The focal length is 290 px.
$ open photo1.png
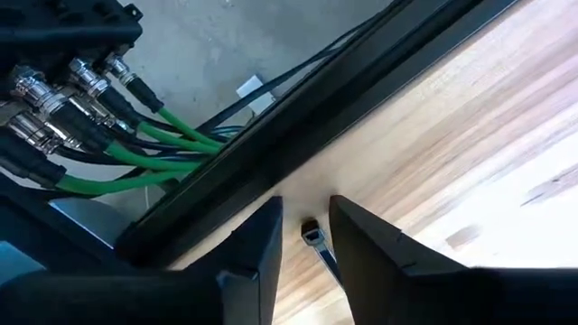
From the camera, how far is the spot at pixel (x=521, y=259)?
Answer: about 14.3 centimeters
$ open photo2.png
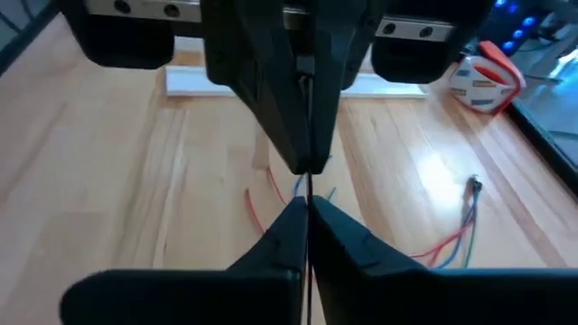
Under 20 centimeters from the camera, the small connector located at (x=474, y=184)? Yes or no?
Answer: no
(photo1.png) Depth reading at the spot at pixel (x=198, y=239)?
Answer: about 12.5 centimeters
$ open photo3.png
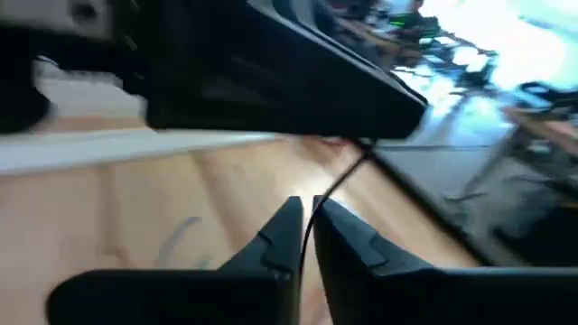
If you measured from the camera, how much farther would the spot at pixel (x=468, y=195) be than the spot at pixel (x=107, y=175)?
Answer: about 206.5 centimeters
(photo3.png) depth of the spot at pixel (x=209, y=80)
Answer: about 8.7 centimeters
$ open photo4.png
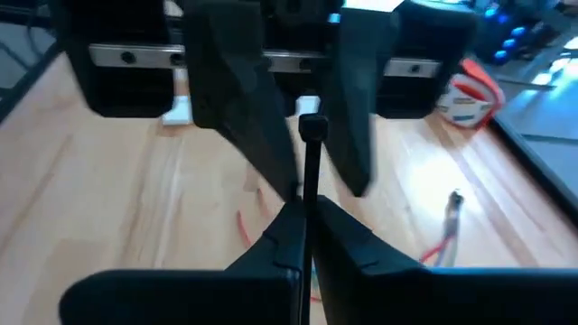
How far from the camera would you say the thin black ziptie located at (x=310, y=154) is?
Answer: about 9.9 centimeters
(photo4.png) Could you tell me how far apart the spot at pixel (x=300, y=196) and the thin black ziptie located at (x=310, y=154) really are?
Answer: about 1.5 centimeters
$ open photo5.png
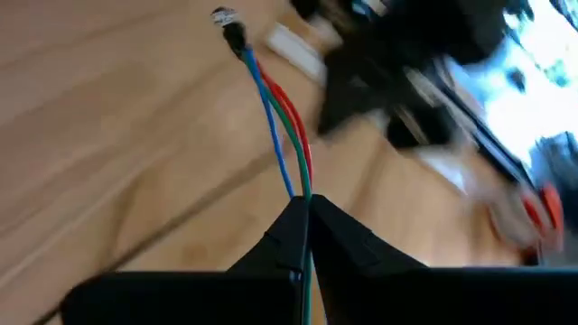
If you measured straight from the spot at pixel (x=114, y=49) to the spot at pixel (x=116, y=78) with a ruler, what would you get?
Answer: about 3.4 centimeters
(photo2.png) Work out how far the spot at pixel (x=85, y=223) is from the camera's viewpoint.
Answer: about 23.1 centimeters
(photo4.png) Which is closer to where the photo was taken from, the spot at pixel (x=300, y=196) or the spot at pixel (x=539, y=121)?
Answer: the spot at pixel (x=300, y=196)
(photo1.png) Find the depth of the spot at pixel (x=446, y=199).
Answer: about 12.2 centimeters
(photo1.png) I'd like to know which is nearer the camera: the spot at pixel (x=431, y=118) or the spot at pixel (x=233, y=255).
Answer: the spot at pixel (x=233, y=255)
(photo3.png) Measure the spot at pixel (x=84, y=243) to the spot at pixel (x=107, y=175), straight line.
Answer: about 8.6 centimeters
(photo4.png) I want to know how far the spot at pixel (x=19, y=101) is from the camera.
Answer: about 34.8 centimeters
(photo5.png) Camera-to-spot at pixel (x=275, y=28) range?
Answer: about 41.1 centimeters
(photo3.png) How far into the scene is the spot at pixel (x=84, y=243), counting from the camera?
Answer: about 24.2 centimeters
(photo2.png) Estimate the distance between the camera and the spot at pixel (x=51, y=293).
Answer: about 19.6 centimeters
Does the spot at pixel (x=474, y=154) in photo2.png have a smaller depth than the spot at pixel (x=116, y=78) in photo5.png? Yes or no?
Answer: no
